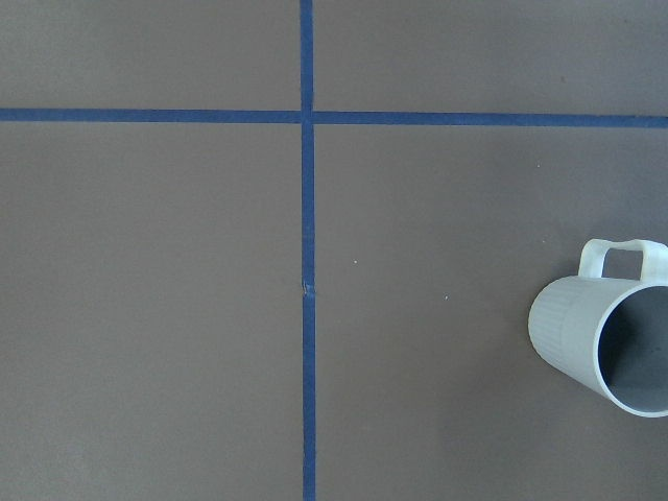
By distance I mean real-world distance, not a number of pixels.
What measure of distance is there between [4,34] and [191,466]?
1.176ft

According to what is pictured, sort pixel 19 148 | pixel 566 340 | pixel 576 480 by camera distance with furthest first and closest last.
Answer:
1. pixel 576 480
2. pixel 19 148
3. pixel 566 340

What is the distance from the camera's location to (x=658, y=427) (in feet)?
1.307

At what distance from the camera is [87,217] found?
0.370 meters

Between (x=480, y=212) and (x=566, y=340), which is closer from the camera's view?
(x=566, y=340)

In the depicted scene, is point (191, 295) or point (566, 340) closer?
point (566, 340)

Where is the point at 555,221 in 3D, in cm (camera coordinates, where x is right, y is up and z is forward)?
(17.8, 2.5, 39.1)

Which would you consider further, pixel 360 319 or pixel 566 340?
pixel 360 319

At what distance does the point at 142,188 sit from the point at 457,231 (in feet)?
0.811

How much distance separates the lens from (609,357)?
1.241ft

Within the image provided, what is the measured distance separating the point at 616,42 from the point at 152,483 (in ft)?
1.669

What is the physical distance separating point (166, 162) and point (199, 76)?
2.78 inches

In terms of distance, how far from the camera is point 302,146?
378 mm

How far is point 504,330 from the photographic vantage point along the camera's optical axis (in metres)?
0.390

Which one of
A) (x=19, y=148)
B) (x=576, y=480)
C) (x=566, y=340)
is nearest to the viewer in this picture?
(x=566, y=340)

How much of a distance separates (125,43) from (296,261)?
0.693ft

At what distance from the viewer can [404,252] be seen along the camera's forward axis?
384 mm

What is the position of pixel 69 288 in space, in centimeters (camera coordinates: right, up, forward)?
(-20.2, -2.7, 37.0)

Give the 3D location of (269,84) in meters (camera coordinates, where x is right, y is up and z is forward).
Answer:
(-0.050, 0.131, 0.376)

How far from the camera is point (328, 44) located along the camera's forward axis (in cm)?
37.8

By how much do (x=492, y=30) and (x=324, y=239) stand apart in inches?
8.38

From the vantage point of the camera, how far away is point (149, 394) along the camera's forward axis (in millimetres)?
375

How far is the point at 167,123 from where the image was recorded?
372 mm
